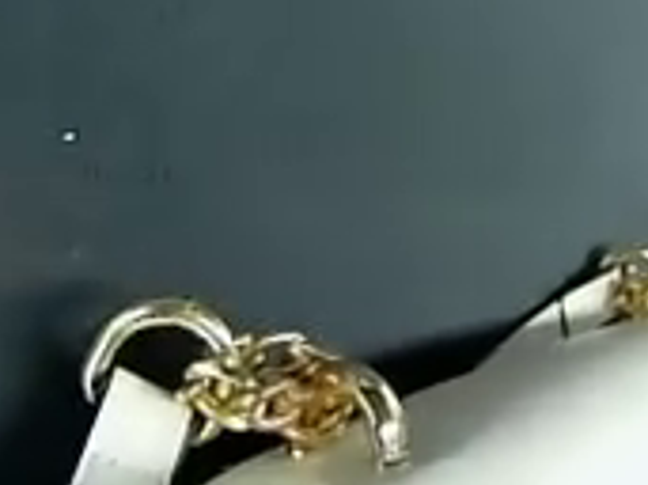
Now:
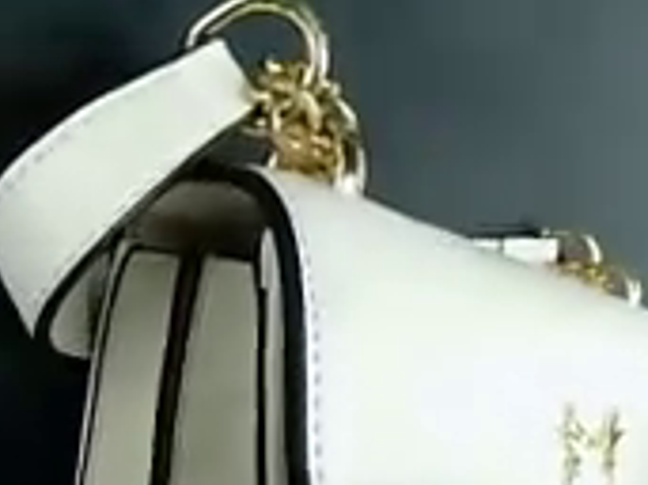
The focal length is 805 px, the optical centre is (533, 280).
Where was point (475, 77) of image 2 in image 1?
[522, 117]
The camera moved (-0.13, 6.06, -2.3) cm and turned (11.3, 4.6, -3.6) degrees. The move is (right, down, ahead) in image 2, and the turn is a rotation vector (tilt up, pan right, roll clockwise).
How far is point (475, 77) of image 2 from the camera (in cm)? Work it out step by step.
Same point in image 1: (522, 117)
Lens distortion: small
Corrected for the turn = (522, 117) rotated by (-11.3, -4.6, 3.6) degrees = (463, 275)
Parallax in y = 275 - 77 = 198 px
Pixels from centre = 275 - 280 = -5 px
Depth = (focal length × move down - pixels from centre × move ahead) / parallax = (805 × 6.06 - (-5) × (-2.3)) / 198 = (4878.3 - 11.5) / 198 = 4866.8 / 198 = 24.6 cm
